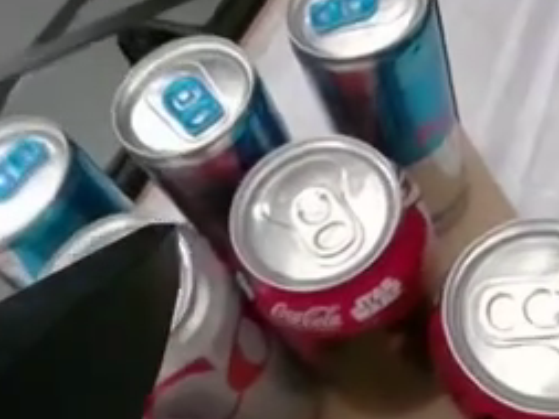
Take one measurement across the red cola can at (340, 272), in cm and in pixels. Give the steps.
Actual size: about 5.2 cm
Edge pixels: (242, 274), (421, 271)
Apparent size = sqrt((421 - 242)^2 + (274 - 271)^2) = 179 px
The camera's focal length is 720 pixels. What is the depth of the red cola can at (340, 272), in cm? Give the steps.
Distance = focal length * actual size / apparent size = 720 * 5.2 / 179 = 20.9 cm
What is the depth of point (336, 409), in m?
0.298
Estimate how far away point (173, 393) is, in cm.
20.3
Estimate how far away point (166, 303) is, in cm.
10.0
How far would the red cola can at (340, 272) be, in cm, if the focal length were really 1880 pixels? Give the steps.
Distance = focal length * actual size / apparent size = 1880 * 5.2 / 179 = 54.6 cm
